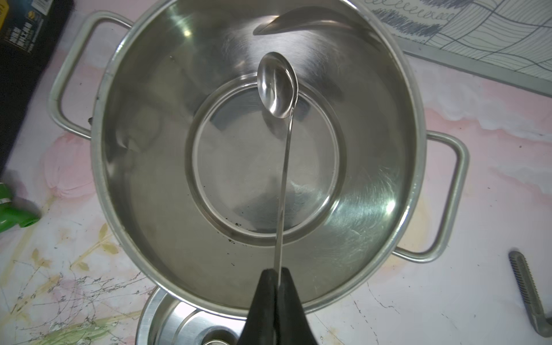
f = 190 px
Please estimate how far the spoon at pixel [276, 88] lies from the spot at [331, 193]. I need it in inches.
7 in
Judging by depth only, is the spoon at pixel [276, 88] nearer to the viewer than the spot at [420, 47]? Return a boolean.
true
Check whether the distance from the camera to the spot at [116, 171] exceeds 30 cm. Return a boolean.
false
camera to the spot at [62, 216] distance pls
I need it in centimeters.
32 cm
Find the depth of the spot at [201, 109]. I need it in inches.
12 in
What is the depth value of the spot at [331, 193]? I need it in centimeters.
31 cm
